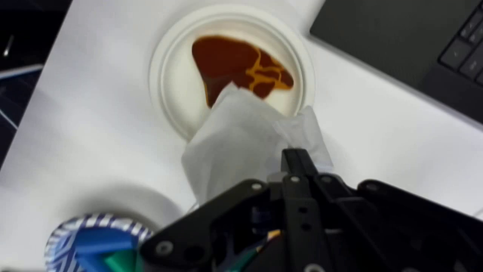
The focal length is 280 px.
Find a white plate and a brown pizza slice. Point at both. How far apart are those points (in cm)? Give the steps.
White plate: at (157, 81), depth ≈ 26.6 cm
Brown pizza slice: at (226, 61), depth ≈ 25.8 cm
Difference across the image ≈ 7.0 cm
Depth difference = 26.6 - 25.8 = 0.8 cm
Total distance = √(difference across the image² + depth difference²) = √(7.0² + 0.8²) = 7.0 cm
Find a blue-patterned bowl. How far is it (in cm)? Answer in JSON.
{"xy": [55, 241], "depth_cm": 29.5}
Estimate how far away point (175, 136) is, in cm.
28.9
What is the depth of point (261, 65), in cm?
25.9
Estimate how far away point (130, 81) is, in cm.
26.9
